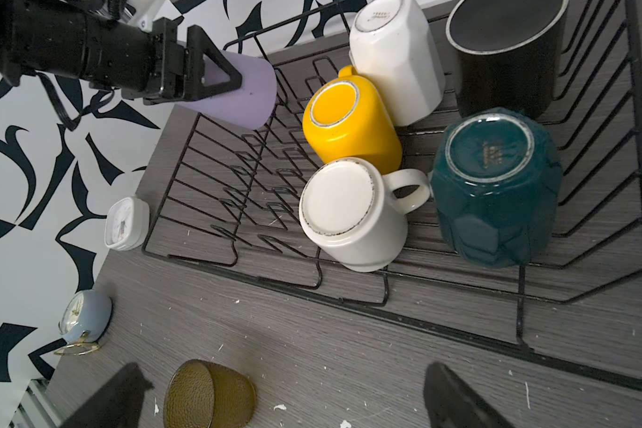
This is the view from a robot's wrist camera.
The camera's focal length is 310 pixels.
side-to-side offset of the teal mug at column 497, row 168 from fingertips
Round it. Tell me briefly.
That's 13 centimetres right.
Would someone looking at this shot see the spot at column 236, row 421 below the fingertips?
Yes.
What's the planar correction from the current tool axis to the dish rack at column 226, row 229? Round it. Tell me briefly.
Move the gripper 9 centimetres left and 18 centimetres down.
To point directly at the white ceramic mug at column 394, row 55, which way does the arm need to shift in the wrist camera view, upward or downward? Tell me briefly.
In the picture, up.
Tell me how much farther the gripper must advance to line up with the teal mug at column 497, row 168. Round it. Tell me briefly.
Around 11 centimetres to go.
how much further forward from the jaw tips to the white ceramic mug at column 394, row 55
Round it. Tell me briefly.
Approximately 26 centimetres.
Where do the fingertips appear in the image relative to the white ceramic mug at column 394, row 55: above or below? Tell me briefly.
The fingertips appear below the white ceramic mug at column 394, row 55 in the image.
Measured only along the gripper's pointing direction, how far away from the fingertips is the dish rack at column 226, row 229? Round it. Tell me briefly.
37 centimetres forward.
